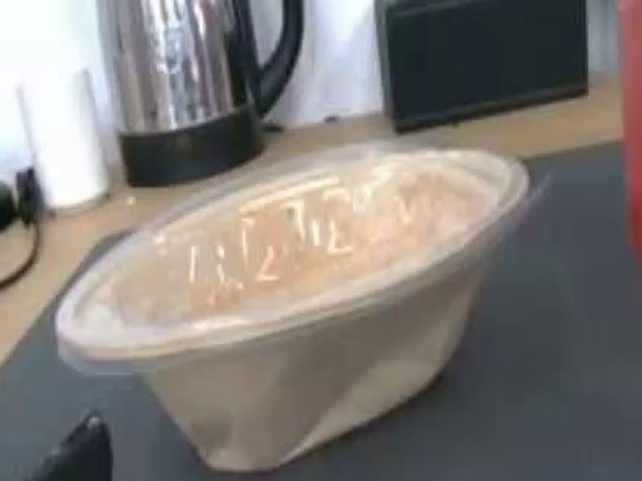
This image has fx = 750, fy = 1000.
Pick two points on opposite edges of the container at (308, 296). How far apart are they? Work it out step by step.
Real size ≈ 16.4 cm
Edges: (144, 378), (528, 187)
Apparent size = √((528 - 144)² + (378 - 187)²) = 429 px
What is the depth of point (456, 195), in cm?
33.9
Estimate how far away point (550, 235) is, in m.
0.47
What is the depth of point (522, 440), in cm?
30.2
